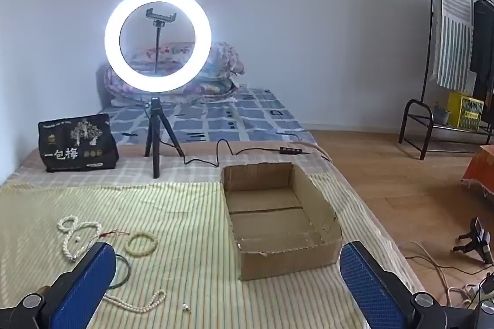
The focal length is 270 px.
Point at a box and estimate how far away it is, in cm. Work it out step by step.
Pixel: (285, 226)
Edge pixels: (231, 224), (331, 207)
Size in the image = sqrt((331 - 231)^2 + (224 - 207)^2) = 101 px
Physical size: about 18.6 cm
Distance from the camera = focal length * physical size / size in the image = 270 * 18.6 / 101 = 49.7 cm
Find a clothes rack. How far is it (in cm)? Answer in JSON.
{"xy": [432, 125], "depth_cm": 142.9}
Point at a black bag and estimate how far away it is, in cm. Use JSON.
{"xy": [72, 144], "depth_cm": 65.8}
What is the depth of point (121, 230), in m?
0.467
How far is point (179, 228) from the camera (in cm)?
48.2
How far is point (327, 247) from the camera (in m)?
0.362
